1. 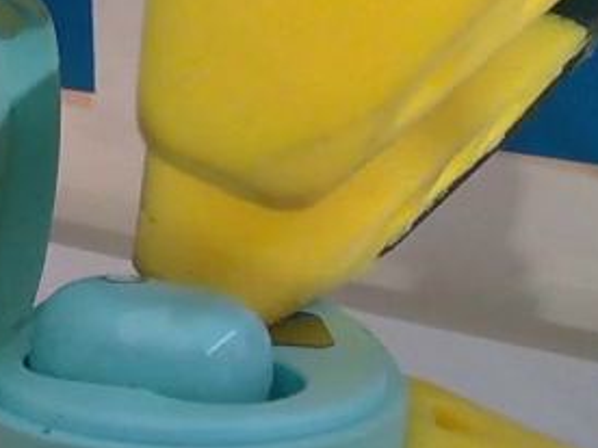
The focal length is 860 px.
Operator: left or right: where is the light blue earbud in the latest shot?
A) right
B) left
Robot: B
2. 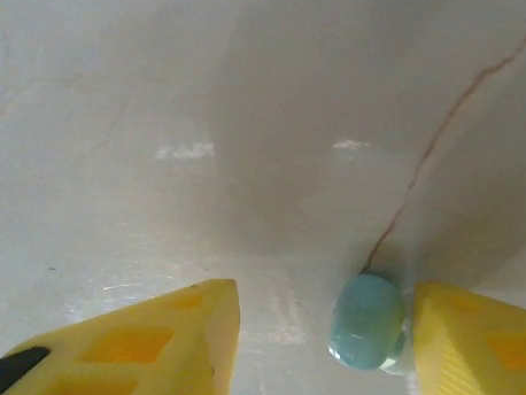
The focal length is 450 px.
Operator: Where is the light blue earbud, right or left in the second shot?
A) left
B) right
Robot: B
